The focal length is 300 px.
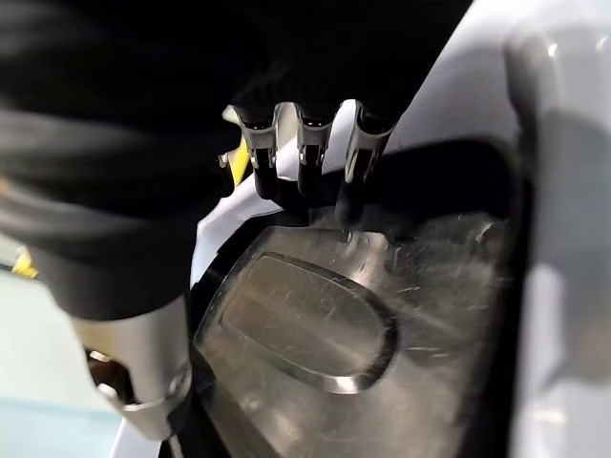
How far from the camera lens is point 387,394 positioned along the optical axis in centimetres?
16.0

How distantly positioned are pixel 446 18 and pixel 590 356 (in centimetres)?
9.7

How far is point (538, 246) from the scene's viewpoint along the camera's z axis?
10.1 cm

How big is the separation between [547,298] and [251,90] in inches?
4.24

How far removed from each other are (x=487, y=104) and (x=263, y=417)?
8.81 inches

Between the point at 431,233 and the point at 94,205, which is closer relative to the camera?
the point at 94,205

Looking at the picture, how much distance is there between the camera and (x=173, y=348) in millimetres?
79

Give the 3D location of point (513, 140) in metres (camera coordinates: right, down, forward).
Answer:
(0.097, -0.045, 0.132)

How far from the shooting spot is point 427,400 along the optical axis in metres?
0.147

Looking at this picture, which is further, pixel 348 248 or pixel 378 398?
pixel 348 248

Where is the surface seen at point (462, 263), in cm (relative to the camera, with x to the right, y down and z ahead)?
(9.0, 1.0, 15.9)

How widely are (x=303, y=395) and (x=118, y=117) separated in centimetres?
19.2

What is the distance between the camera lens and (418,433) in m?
0.146

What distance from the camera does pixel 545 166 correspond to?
0.106 metres

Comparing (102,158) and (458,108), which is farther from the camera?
(458,108)

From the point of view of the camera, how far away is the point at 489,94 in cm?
13.6

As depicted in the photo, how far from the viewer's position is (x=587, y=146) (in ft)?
0.315
